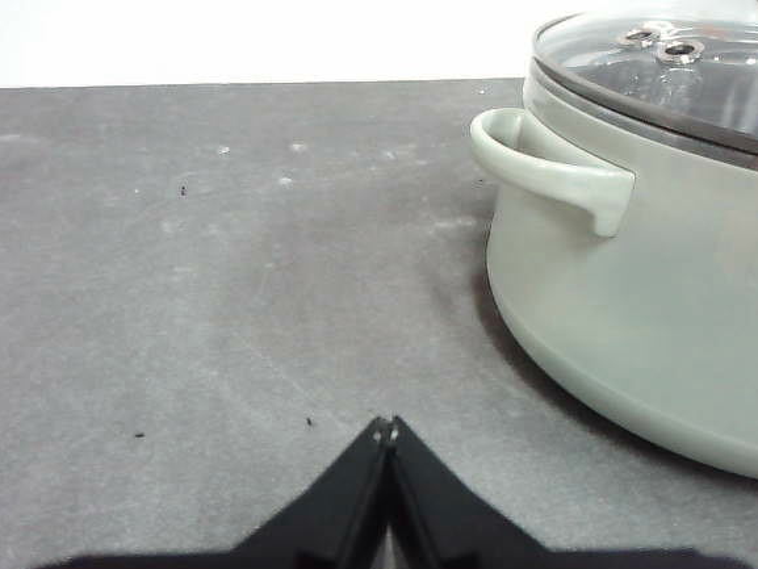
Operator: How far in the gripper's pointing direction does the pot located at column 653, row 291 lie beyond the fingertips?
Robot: 0.088 metres
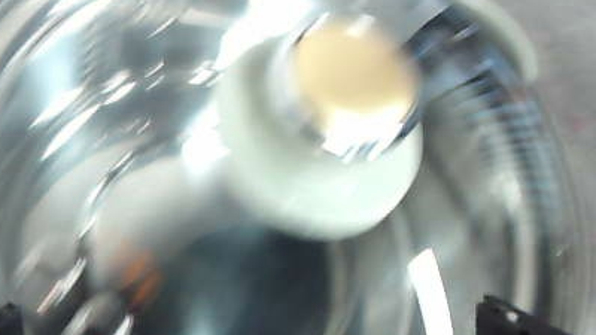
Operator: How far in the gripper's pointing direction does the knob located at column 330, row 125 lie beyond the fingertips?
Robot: 0.066 metres
